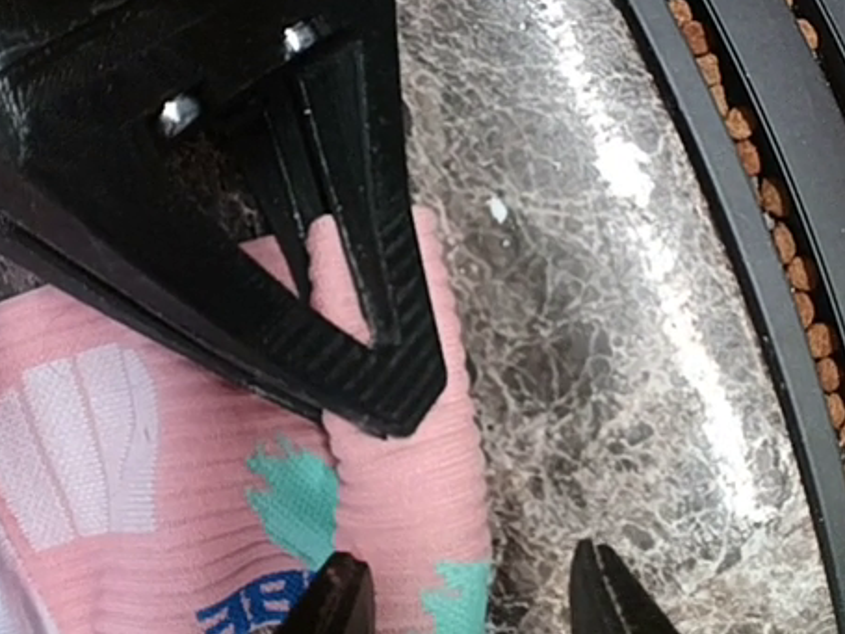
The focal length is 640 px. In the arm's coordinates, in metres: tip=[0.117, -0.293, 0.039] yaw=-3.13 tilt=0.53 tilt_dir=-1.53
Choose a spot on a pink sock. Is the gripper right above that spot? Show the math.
Pink sock: pixel (104, 504)
Spot straight below the gripper: (475, 548)
Gap right in the picture ≈ -0.079 m
Gap up in the picture ≈ 0.001 m
Picture right, in the arm's axes = (cos(yaw), sin(yaw)) = (cos(-3.13), sin(-3.13)) = (-1.000, -0.012)
Picture up, in the arm's axes = (-sin(yaw), cos(yaw)) = (0.012, -1.000)
Move = gap right * picture right + gap up * picture up = -0.079 * (-1.000, -0.012) + 0.001 * (0.012, -1.000) = (0.079, 0.000) m
Target = tip + move = (0.117, -0.293) + (0.079, 0.000) = (0.196, -0.293) m
Distance to move = sqrt(0.079^2 + 0.000^2) = 0.079 m
Lined up (within 0.02 m)? 0.079 >= 0.02, so no
